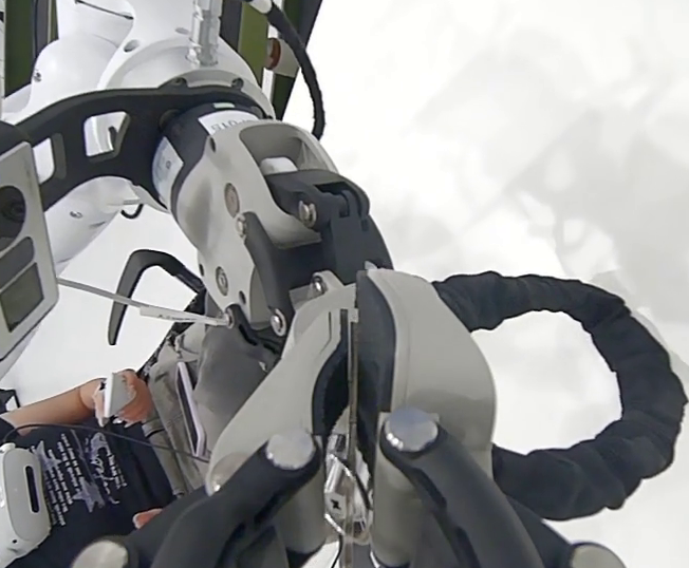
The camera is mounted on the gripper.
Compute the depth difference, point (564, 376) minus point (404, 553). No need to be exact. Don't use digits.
eleven inches
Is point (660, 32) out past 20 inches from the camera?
no
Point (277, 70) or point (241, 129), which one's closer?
point (241, 129)
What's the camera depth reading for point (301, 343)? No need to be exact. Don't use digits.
four inches
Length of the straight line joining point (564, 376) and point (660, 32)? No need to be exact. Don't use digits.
ten inches
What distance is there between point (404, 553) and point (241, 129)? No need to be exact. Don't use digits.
six inches
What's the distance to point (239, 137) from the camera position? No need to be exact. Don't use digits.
seven inches
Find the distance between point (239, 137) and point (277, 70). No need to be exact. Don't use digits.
forty-four inches
